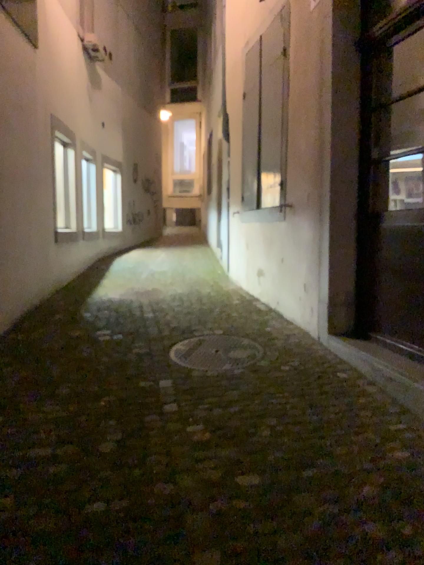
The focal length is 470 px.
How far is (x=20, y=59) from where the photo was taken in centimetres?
422

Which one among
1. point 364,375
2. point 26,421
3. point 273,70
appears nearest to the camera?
point 26,421

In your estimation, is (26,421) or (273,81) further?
(273,81)

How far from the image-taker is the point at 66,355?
11.4 feet

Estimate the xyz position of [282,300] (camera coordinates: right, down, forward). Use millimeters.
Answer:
(671, 224, 4441)

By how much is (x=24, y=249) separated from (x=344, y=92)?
119 inches

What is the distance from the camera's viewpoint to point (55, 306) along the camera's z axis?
4734 millimetres

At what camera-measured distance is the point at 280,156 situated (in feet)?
14.6

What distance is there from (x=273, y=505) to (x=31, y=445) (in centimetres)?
120

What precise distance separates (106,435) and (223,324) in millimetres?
1942

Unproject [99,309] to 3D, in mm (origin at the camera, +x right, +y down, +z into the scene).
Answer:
(-1106, 324, 4688)

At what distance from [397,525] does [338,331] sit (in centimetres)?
200

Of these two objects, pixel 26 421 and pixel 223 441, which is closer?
pixel 223 441

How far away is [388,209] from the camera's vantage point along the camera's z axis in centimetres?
319

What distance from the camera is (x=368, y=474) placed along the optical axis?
2059 mm

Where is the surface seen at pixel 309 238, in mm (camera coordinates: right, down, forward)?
(788, -305, 3805)

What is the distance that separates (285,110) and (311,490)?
3.31 meters

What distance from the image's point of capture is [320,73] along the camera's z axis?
3494 mm

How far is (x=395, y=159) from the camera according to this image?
3.17 m

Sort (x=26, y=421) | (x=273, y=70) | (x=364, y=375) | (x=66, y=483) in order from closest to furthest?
(x=66, y=483) → (x=26, y=421) → (x=364, y=375) → (x=273, y=70)

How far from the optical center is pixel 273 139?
15.7 ft

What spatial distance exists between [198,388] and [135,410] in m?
0.45

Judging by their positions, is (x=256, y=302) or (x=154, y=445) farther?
(x=256, y=302)
